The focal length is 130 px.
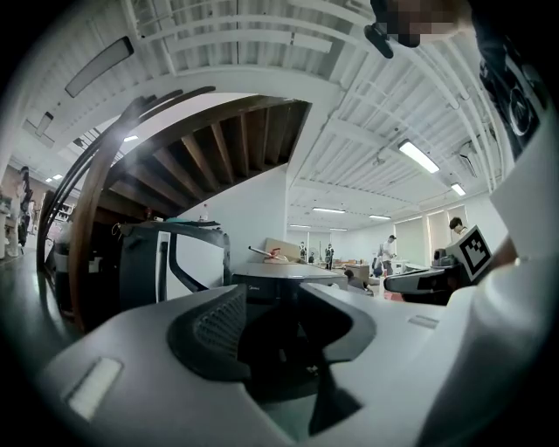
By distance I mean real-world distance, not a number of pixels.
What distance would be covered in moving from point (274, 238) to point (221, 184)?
1285mm

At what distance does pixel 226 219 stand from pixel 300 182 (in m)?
2.100

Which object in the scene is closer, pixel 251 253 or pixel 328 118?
pixel 328 118

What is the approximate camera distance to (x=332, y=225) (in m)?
5.199

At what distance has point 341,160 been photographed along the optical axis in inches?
93.30

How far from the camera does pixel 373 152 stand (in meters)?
1.972

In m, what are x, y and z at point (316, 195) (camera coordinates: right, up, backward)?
(1.160, 0.763, -3.930)

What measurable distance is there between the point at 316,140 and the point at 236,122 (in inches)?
43.40

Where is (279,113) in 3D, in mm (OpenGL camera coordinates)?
(1, 1215, -1270)

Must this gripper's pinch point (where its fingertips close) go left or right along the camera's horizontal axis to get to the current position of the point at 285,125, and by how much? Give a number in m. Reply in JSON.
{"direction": "right", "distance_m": 0.070}

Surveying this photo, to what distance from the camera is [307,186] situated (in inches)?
130.34

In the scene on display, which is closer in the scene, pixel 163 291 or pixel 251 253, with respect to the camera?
pixel 163 291

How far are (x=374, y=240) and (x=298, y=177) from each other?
522.1 centimetres

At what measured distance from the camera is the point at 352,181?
3111 mm

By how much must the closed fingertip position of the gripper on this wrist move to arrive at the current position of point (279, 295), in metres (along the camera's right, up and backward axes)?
(-0.007, -0.292, -0.440)

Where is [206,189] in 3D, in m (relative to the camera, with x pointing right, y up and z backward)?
(-1.125, 0.480, -1.871)

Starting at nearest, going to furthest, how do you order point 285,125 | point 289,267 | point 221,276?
point 221,276 < point 289,267 < point 285,125

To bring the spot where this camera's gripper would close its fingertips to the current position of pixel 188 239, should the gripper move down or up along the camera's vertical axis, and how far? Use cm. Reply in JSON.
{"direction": "down", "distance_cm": 6.0}

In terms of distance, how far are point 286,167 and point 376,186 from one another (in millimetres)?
2707

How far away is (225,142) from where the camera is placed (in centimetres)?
135.8

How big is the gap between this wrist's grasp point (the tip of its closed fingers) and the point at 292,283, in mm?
520

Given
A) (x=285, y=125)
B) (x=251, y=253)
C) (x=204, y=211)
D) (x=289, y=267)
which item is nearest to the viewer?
(x=289, y=267)

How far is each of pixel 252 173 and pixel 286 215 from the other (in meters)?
0.945

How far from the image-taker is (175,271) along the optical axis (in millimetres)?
589

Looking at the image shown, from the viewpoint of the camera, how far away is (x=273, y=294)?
549mm

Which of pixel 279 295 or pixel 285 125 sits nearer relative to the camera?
pixel 279 295

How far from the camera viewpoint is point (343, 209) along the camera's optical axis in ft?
15.838
